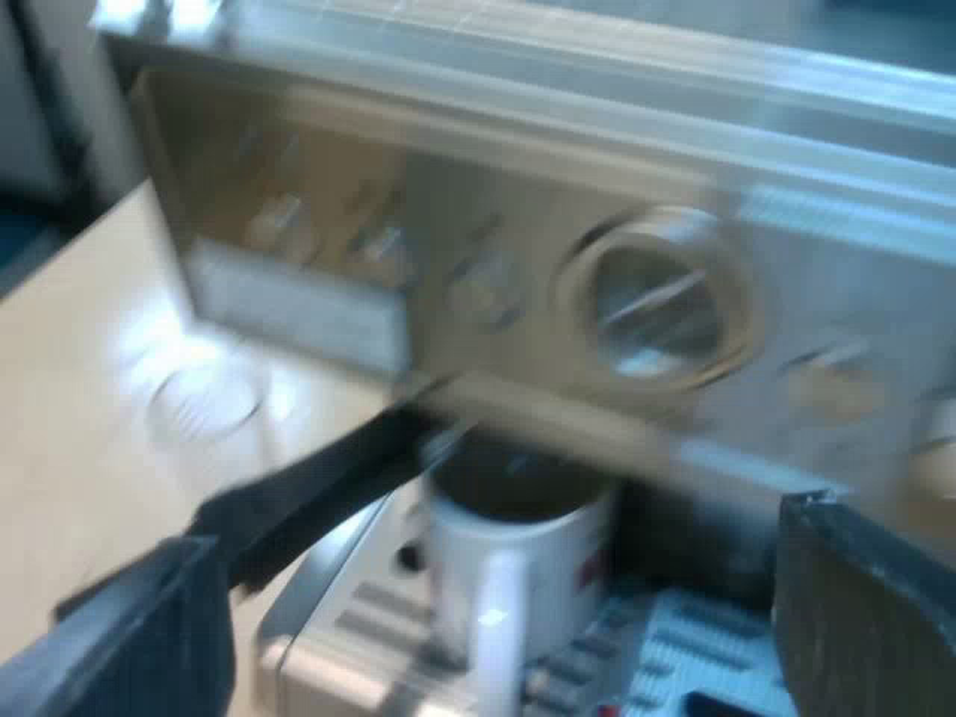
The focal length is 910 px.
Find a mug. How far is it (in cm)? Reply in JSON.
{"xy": [519, 516], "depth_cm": 33.8}
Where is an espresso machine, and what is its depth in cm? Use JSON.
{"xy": [635, 239], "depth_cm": 20.0}
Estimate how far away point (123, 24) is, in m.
0.225
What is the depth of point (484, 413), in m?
0.260
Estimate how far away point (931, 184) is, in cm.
17.1
